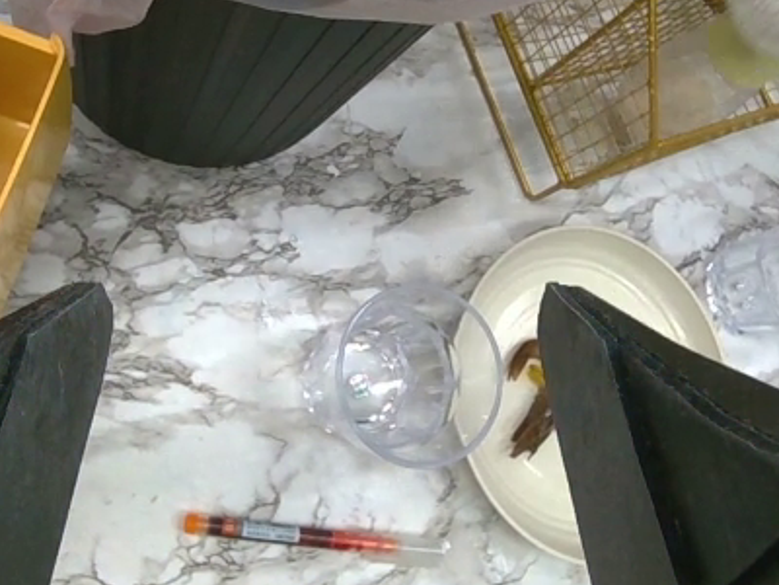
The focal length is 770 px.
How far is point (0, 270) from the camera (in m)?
0.263
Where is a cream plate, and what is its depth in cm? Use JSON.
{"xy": [608, 264], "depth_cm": 49.7}
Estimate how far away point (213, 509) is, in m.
0.389
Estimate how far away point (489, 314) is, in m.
0.463
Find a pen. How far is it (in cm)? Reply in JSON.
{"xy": [396, 548], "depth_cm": 41.0}
